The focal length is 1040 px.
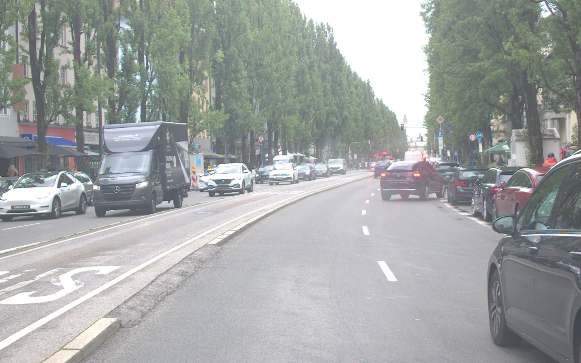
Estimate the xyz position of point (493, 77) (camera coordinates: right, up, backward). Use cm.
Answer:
(1148, 557, -5800)

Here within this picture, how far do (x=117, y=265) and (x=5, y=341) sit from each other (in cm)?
692

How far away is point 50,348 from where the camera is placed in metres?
8.04

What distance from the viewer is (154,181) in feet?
113

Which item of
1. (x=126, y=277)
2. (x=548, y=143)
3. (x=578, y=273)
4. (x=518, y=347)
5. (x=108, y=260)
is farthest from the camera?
(x=548, y=143)

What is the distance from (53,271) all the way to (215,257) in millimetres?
2826

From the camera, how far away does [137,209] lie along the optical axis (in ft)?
114

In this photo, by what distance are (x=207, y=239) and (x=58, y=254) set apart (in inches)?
116

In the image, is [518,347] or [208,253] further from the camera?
[208,253]

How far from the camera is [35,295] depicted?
11917mm

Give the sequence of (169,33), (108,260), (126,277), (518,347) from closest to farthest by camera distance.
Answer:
(518,347) → (126,277) → (108,260) → (169,33)

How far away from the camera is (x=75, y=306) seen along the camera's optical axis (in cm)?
1061

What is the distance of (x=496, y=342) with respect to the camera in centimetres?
887

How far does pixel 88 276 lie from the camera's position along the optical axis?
14.0 m

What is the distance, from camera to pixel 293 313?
10671 mm

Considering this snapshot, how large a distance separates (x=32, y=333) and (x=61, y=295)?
113 inches

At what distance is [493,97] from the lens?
55.6 meters

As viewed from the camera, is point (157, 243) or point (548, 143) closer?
point (157, 243)

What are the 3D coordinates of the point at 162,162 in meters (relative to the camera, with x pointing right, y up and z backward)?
(-4.38, 0.54, -36.20)

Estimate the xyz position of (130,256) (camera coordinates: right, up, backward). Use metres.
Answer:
(-2.57, -1.28, -16.85)

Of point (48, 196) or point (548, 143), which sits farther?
point (548, 143)

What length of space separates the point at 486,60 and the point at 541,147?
597 cm

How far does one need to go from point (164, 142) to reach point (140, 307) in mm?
25714
